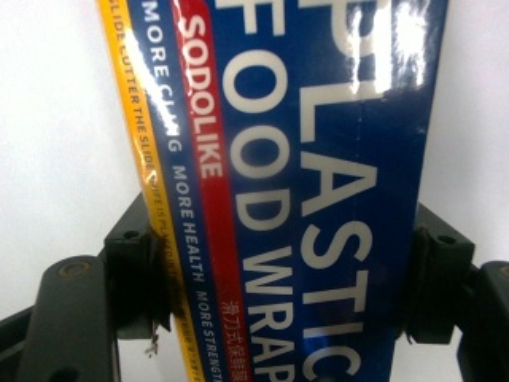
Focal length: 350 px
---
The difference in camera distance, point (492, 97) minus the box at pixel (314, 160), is 84 millimetres.
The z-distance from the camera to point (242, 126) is 64 millimetres.
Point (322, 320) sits 82 millimetres from the camera.
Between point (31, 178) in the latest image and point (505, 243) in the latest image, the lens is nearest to point (31, 178) in the latest image.
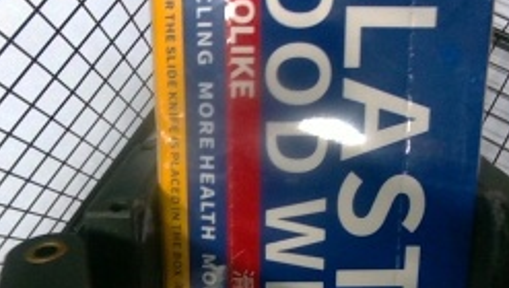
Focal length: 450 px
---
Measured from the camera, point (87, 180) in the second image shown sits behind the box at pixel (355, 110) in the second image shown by 165 millimetres.
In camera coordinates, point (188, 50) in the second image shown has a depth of 59 millimetres.
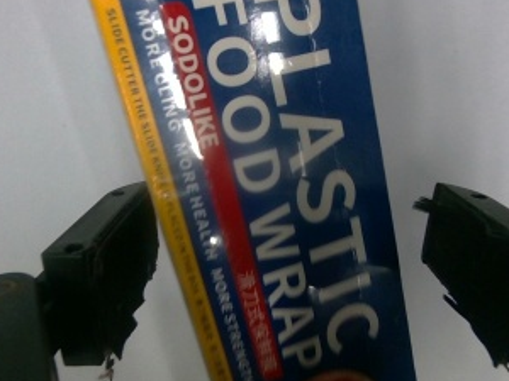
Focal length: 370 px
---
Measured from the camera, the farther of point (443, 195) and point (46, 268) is point (443, 195).
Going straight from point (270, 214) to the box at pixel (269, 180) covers 7 millimetres.
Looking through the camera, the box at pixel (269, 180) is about 78 millimetres away.
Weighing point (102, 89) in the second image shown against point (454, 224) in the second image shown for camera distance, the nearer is point (454, 224) in the second image shown.
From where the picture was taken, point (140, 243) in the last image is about 83 millimetres away.
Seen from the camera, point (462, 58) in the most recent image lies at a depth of 135 millimetres.
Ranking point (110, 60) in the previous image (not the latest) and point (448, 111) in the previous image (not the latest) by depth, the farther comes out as point (110, 60) in the previous image (not the latest).
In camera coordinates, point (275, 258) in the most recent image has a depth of 82 millimetres.
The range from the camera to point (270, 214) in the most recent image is 79 millimetres.
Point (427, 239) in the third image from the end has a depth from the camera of 78 millimetres.
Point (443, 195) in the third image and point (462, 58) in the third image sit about 74 millimetres from each other.
